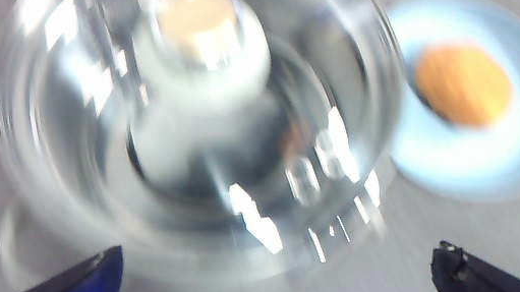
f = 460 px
How far must you still advance to be level with the lid?
0.137m
Please say if the lid is on the left or right of the tool.
Left
